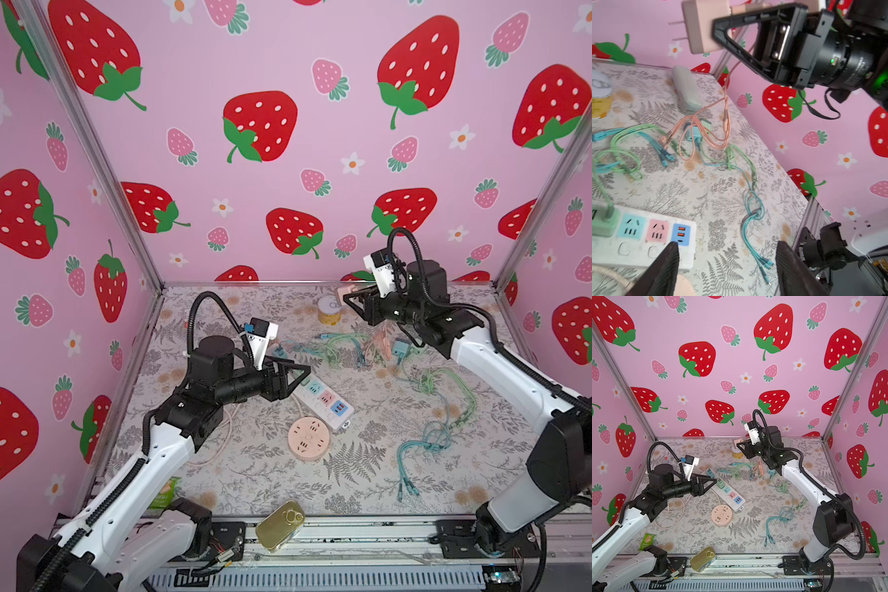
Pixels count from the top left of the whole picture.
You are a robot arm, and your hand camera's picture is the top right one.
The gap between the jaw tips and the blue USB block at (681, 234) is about 25 cm.
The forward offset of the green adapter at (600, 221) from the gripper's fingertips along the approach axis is 10 cm.
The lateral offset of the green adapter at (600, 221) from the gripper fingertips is 16 cm left.
